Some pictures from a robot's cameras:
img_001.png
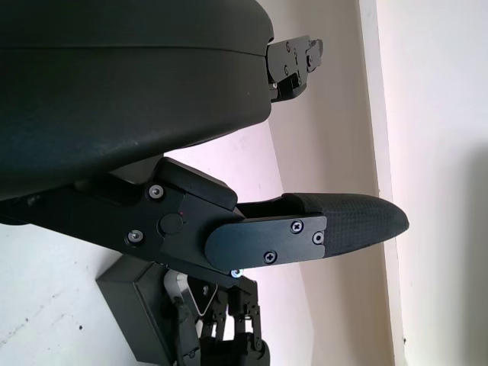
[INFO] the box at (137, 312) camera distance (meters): 0.19
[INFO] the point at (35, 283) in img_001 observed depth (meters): 0.16
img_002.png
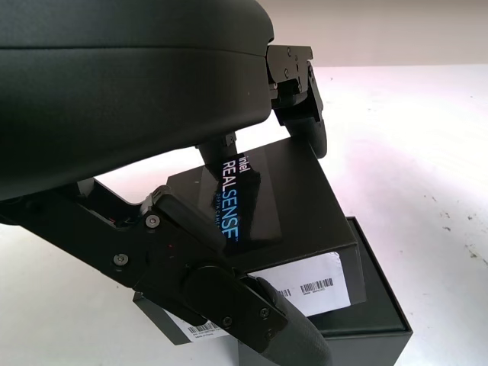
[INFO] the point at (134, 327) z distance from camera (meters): 0.19
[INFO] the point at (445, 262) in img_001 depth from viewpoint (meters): 0.46
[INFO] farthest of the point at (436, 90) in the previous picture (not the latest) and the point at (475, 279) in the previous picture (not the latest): point at (475, 279) in the previous picture (not the latest)
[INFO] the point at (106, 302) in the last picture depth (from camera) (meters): 0.20
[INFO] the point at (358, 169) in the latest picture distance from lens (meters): 0.29
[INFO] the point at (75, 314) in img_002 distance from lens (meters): 0.20
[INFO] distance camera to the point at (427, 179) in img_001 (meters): 0.42
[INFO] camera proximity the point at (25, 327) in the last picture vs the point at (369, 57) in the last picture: point at (25, 327) in the last picture
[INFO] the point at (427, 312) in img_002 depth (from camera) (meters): 0.18
